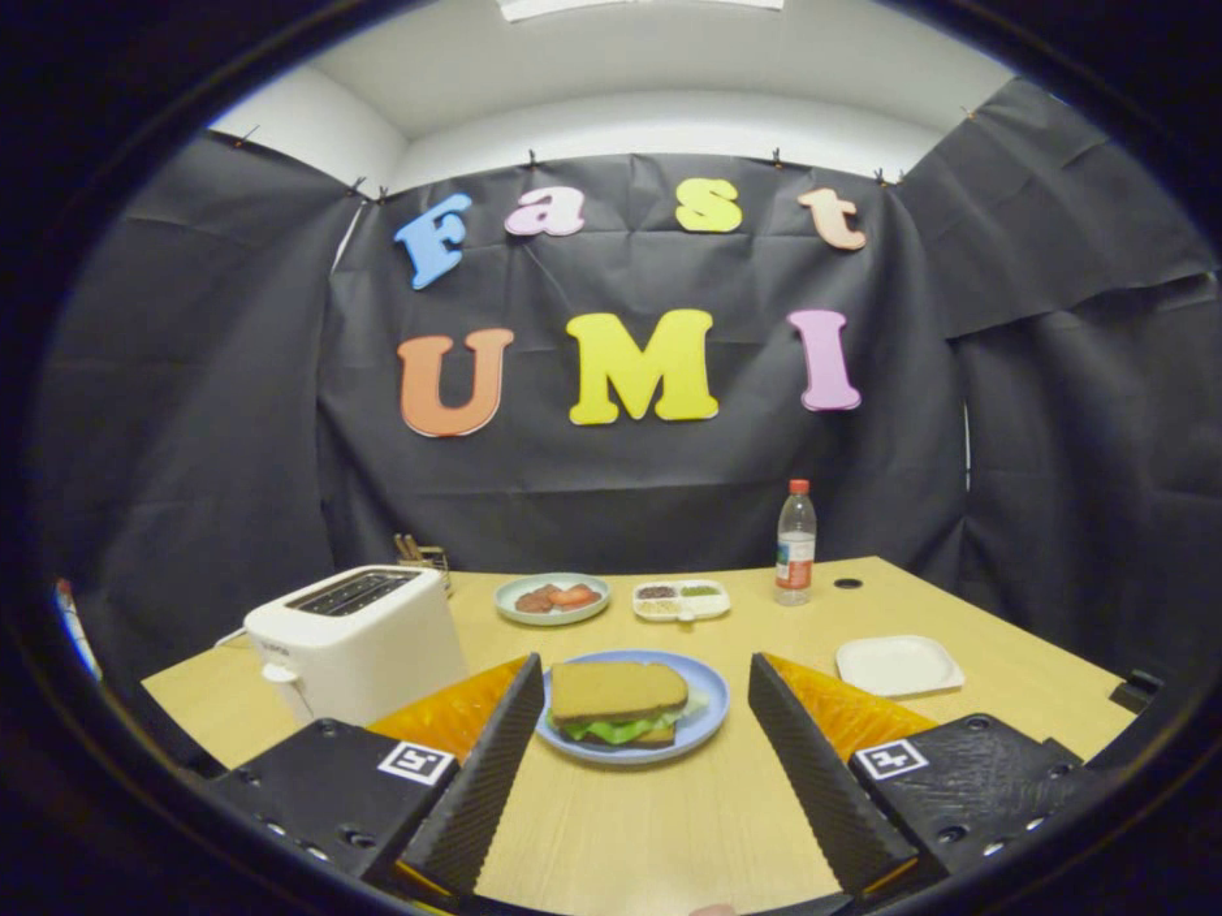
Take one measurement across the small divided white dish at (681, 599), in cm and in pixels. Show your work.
Actual span ≈ 16.3 cm
Edge pixels: (631, 604), (729, 598)
Span in the image = √((729 − 631)² + (604 − 598)²) = 98 px
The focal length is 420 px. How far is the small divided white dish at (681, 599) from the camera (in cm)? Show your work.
Depth = focal length × actual span ÷ span in the image = 420 × 16.3 ÷ 98 = 69.9 cm
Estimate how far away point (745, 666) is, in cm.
44.5
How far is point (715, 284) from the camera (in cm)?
98.9
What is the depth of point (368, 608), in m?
0.258
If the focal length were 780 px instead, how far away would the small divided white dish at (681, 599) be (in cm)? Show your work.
Depth = focal length × actual span ÷ span in the image = 780 × 16.3 ÷ 98 = 129.7 cm
